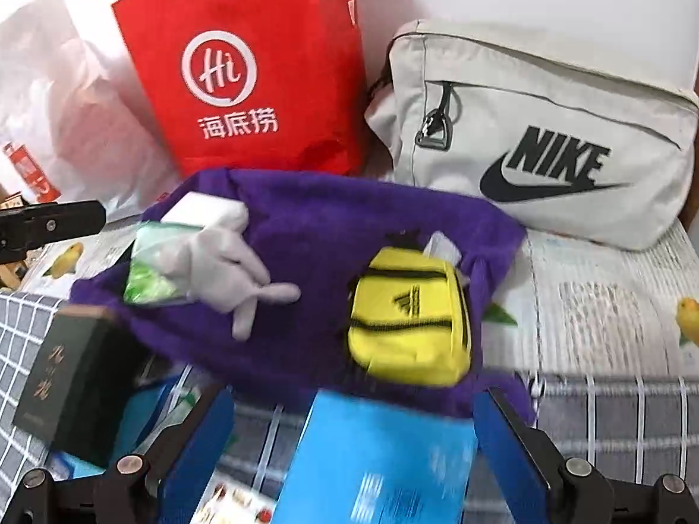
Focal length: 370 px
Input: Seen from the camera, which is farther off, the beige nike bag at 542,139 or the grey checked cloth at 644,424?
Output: the beige nike bag
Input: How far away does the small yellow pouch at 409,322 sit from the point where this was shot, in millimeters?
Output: approximately 211 millimeters
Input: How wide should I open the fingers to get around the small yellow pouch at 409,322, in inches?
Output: approximately 2.9 inches
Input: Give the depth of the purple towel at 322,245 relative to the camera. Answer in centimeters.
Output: approximately 33.1 centimeters
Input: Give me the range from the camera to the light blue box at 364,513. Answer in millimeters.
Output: approximately 143 millimeters
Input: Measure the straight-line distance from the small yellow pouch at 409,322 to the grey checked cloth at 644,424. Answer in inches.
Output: approximately 7.3 inches
